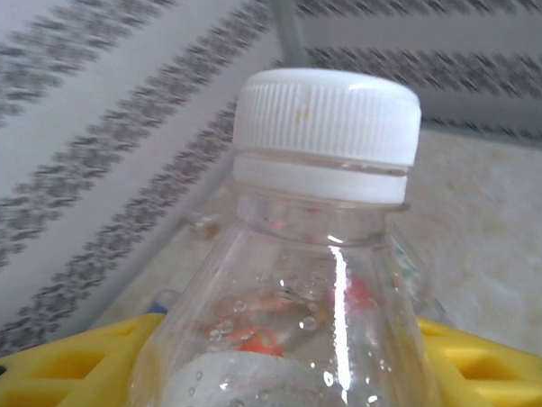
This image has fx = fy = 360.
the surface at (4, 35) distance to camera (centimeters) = 39.2
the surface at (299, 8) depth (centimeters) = 67.9
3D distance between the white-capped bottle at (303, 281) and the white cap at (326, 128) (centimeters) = 3.5
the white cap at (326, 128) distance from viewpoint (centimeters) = 7.7
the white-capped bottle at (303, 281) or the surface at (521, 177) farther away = surface at (521, 177)
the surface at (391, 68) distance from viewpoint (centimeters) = 66.3
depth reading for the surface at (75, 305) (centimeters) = 54.8
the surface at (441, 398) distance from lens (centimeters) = 6.1
